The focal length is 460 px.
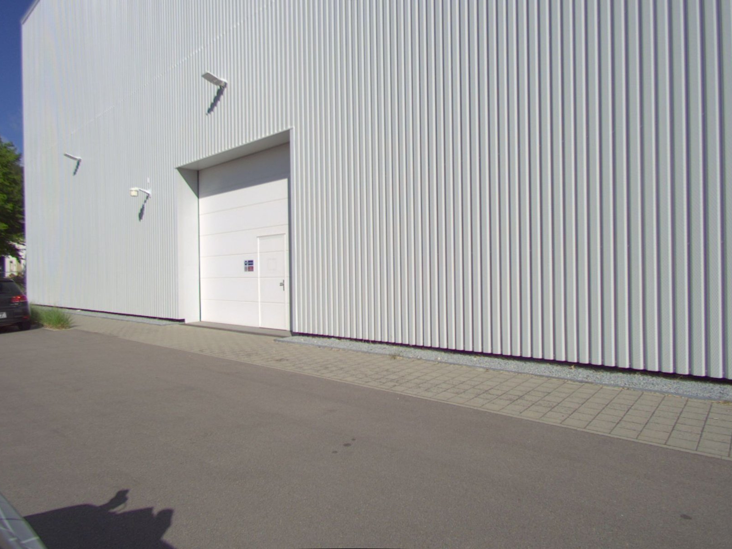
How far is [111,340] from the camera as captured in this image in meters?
10.2

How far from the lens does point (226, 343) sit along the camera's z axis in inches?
366

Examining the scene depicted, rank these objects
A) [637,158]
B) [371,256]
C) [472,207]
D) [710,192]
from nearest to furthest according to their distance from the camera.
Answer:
[710,192] < [637,158] < [472,207] < [371,256]

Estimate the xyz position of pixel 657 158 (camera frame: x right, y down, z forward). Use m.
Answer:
(3.39, -1.31, 5.41)

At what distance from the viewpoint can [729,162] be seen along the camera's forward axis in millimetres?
5018

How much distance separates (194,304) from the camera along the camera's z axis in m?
13.3

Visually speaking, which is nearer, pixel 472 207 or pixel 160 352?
pixel 472 207

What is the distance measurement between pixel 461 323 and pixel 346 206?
10.3 feet

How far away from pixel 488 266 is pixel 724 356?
2864 mm

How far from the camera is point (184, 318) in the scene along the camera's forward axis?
12984 mm

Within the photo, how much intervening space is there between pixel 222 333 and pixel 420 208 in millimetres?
6016

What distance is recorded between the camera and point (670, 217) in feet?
17.4

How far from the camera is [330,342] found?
8625 millimetres

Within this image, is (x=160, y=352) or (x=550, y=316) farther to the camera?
(x=160, y=352)

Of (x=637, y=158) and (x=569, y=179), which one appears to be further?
(x=569, y=179)

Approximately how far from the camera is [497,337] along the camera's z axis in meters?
6.67

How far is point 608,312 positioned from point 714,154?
2029 mm

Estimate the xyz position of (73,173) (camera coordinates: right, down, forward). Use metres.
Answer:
(-12.08, -4.07, 18.53)

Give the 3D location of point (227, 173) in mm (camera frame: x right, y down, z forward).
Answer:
(-3786, -2661, 12303)

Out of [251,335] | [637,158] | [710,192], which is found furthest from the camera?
[251,335]

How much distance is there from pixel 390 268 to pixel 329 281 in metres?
1.51

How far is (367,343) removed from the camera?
8362mm

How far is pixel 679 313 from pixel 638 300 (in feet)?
1.39
